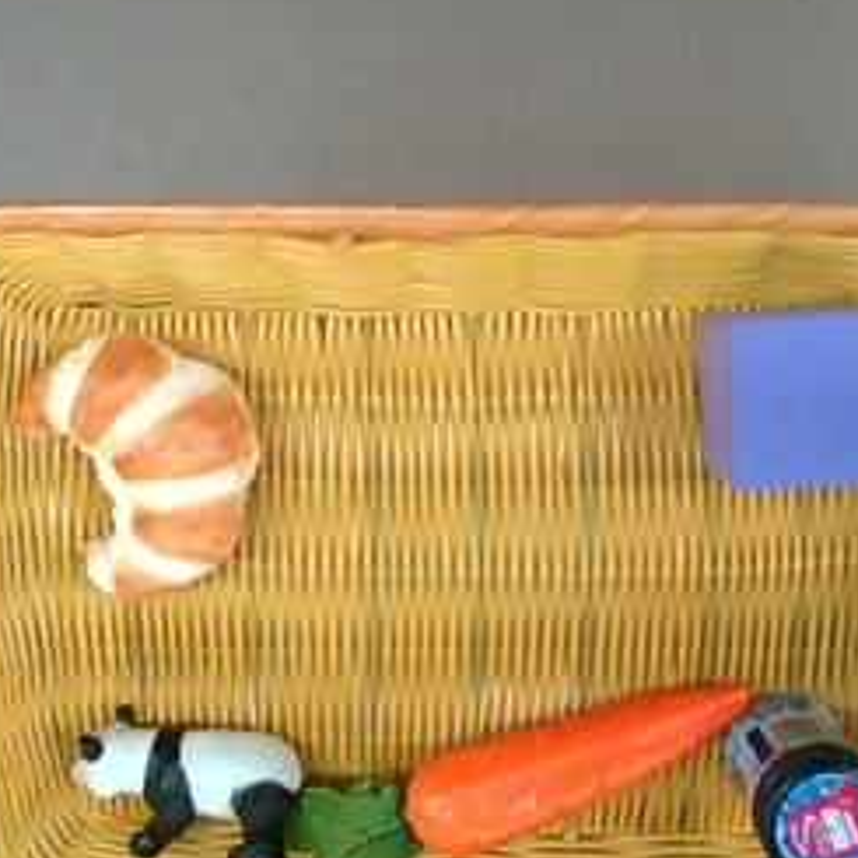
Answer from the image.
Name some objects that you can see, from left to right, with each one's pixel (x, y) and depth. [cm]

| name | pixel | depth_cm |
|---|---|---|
| croissant | [173, 443] | 48.7 |
| orange carrot | [478, 796] | 52.2 |

